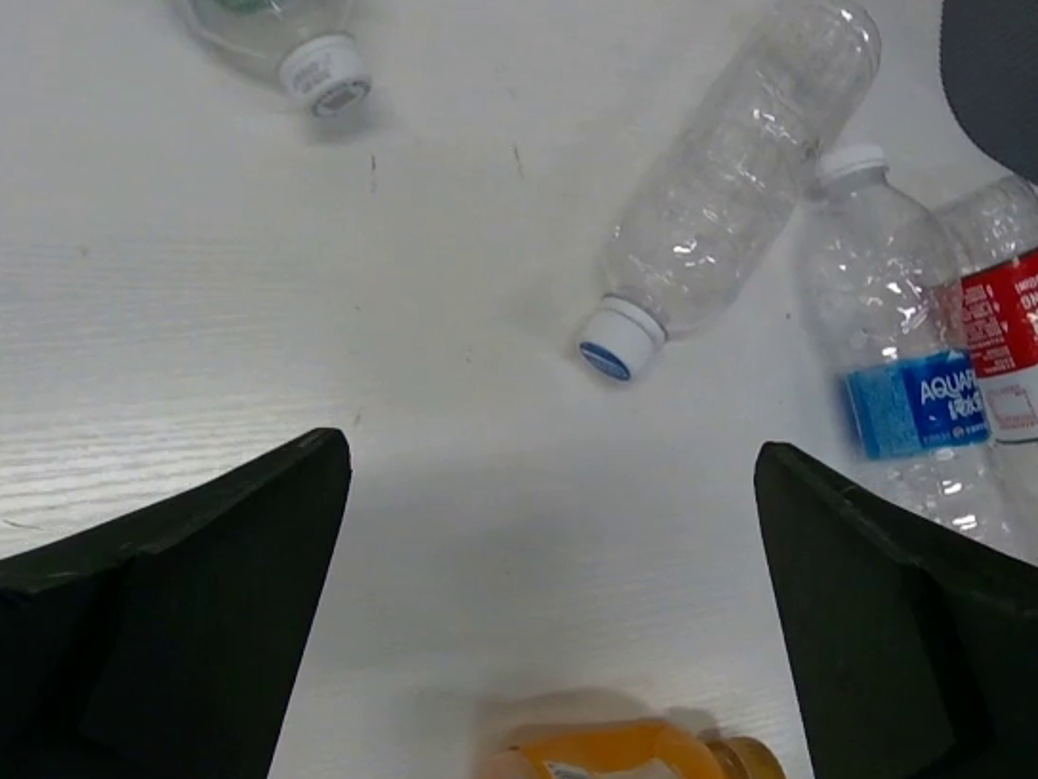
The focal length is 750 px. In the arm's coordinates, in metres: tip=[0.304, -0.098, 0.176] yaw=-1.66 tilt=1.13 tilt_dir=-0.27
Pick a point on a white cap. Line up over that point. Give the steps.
White cap: pixel (325, 79)
Where the gripper would land: (416, 491)
Error right in the picture: about -0.049 m
Error up in the picture: about 0.141 m
Picture right, in the arm's axes = (cos(yaw), sin(yaw)) = (cos(-1.66), sin(-1.66)) = (-0.089, -0.996)
Picture up, in the arm's axes = (-sin(yaw), cos(yaw)) = (0.996, -0.089)
Move = error right * picture right + error up * picture up = -0.049 * (-0.089, -0.996) + 0.141 * (0.996, -0.089) = (0.145, 0.036) m
Goal = tip + move = (0.304, -0.098) + (0.145, 0.036) = (0.449, -0.062) m
Distance to move = sqrt(0.145^2 + 0.036^2) = 0.149 m
Lined up already (within 0.02 m)? 0.149 >= 0.02, so no
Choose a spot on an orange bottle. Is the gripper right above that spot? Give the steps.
Orange bottle: pixel (643, 770)
Where the gripper would land: (416, 491)
Error right in the picture: about 0.079 m
Error up in the picture: about -0.100 m
Picture right, in the arm's axes = (cos(yaw), sin(yaw)) = (cos(-1.66), sin(-1.66)) = (-0.089, -0.996)
Picture up, in the arm's axes = (-sin(yaw), cos(yaw)) = (0.996, -0.089)
Move = error right * picture right + error up * picture up = 0.079 * (-0.089, -0.996) + (-0.100) * (0.996, -0.089) = (-0.107, -0.070) m
Goal = tip + move = (0.304, -0.098) + (-0.107, -0.070) = (0.197, -0.168) m
Distance to move = sqrt((-0.107)^2 + (-0.070)^2) = 0.128 m
Lined up (within 0.02 m)? 0.128 >= 0.02, so no
